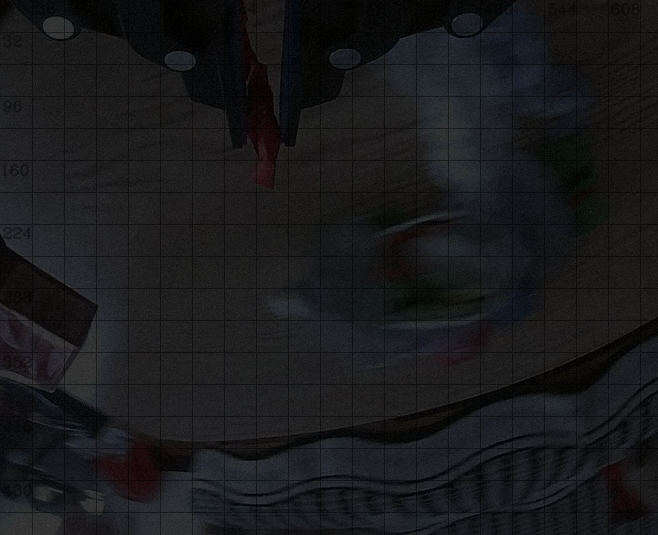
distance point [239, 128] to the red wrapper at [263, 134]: 0.010 meters
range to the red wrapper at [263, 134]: 0.109 meters
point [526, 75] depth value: 0.154 meters
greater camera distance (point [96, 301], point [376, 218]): Point [96, 301]
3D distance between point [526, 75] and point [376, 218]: 0.132 meters
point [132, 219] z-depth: 0.248 meters
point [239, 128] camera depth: 0.101 meters
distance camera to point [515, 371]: 0.410 meters
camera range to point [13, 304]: 0.106 meters
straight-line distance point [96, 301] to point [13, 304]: 0.231 meters
